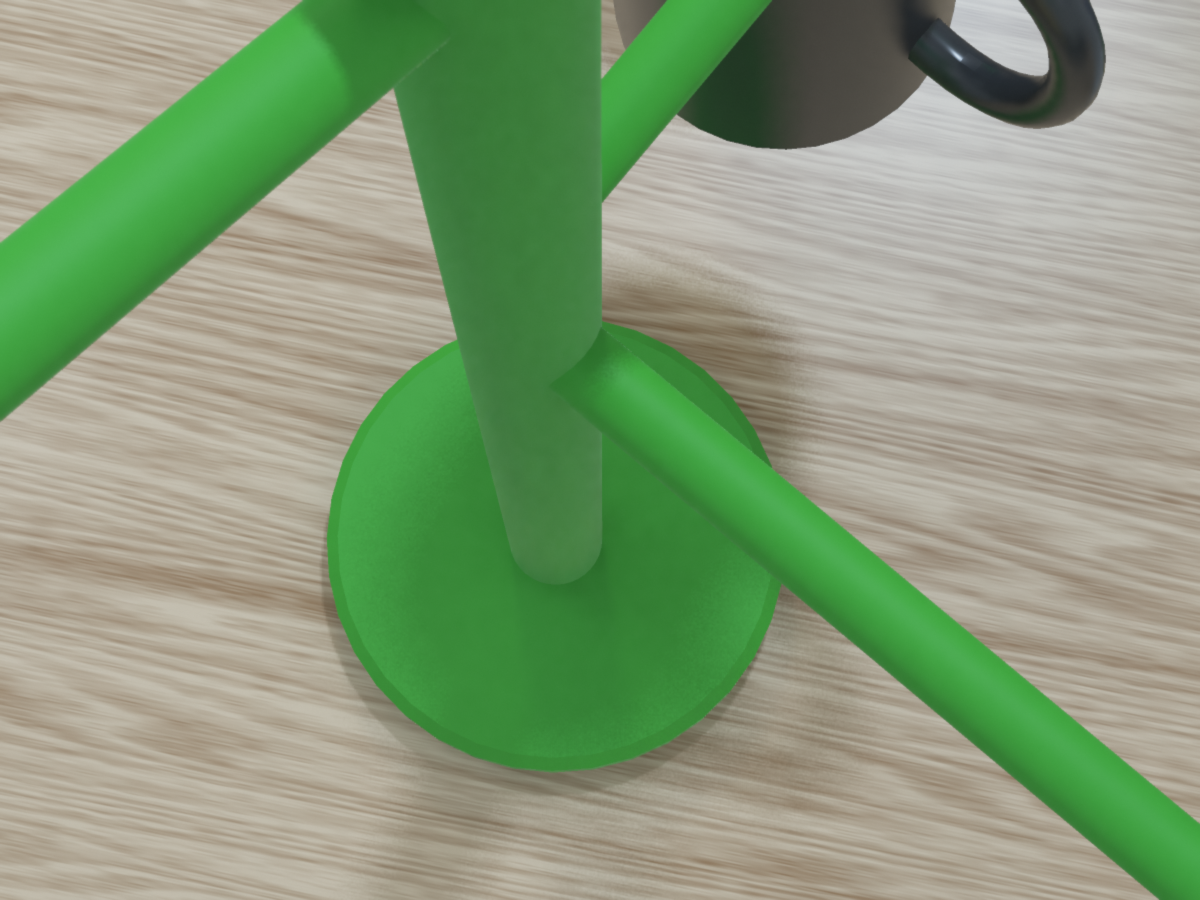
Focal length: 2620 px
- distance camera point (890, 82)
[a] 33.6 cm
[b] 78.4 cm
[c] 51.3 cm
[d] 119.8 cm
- [c]
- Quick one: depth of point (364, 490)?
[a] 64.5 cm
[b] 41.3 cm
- [a]
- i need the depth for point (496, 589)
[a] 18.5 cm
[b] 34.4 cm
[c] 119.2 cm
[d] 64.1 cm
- [d]
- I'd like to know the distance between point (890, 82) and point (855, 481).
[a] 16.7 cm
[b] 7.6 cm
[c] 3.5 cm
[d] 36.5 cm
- [a]
